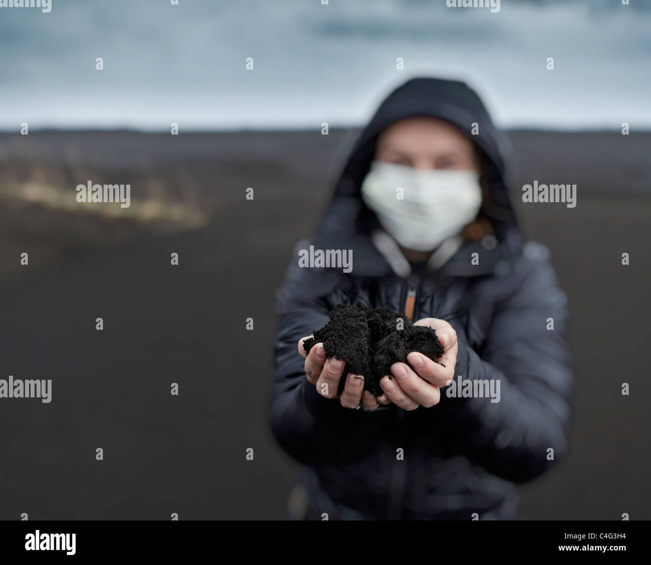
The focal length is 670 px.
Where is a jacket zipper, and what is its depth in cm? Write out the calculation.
Position in the image: (403, 464)
Opposite edges: (395, 519), (412, 274)
Size in pixels = √((412 - 395)² + (519 - 274)²) = 246 px
Actual size ≈ 34.3 cm
Distance from the camera = focal length × actual size / size in pixels = 670 × 34.3 / 246 = 93.4 cm
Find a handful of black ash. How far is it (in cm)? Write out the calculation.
Position in the image: (373, 342)
Opposite edges: (305, 340), (442, 346)
Size in pixels = √((442 - 305)² + (346 - 340)²) = 137 px
Actual size ≈ 16.6 cm
Distance from the camera = focal length × actual size / size in pixels = 670 × 16.6 / 137 = 81.2 cm
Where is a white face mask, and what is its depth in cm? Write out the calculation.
Position in the image: (421, 202)
Opposite edges: (362, 194), (478, 209)
Size in pixels = √((478 - 362)² + (209 - 194)²) = 117 px
Actual size ≈ 17.3 cm
Distance from the camera = focal length × actual size / size in pixels = 670 × 17.3 / 117 = 99.1 cm
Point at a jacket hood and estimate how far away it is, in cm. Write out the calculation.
Position in the image: (363, 222)
Opposite edges: (318, 248), (490, 119)
Size in pixels = √((490 - 318)² + (248 - 119)²) = 215 px
Actual size ≈ 30.8 cm
Distance from the camera = focal length × actual size / size in pixels = 670 × 30.8 / 215 = 96.0 cm
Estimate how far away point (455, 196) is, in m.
0.985
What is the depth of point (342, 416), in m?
0.860
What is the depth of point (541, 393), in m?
0.920
